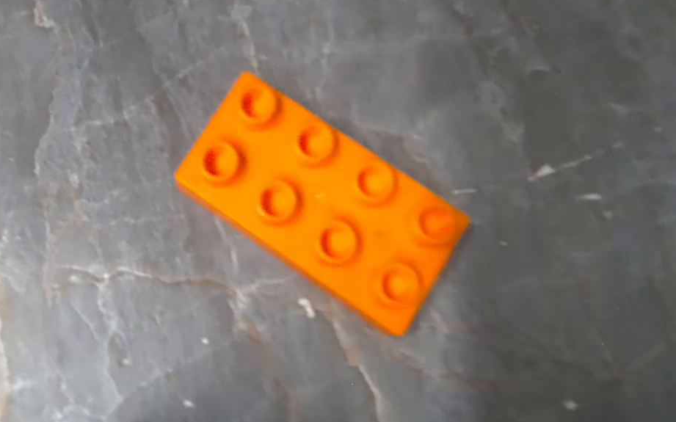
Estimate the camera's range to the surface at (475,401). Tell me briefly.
Roughly 0.129 m.

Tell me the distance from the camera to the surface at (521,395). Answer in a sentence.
The surface at (521,395) sits about 0.132 m away.

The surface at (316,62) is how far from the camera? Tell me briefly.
0.137 m.

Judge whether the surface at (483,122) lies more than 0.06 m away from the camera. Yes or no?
yes

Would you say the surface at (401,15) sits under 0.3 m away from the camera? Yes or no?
yes

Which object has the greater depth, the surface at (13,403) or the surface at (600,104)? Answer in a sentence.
The more distant is the surface at (600,104).

